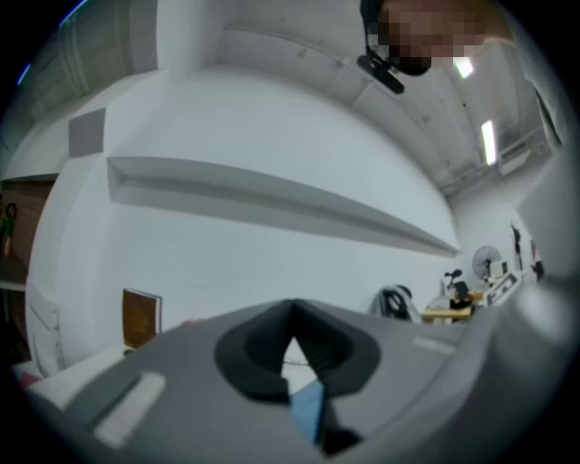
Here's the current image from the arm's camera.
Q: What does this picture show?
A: It is a fisheye view from a gripper's camera of a white-walled room with a long ledge in the wall, ceiling lights, and a fan and other items off to the right.
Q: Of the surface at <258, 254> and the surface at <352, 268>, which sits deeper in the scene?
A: the surface at <352, 268>
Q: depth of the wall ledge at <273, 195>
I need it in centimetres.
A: 65 centimetres
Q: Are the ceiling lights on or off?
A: The ceiling lights are on.
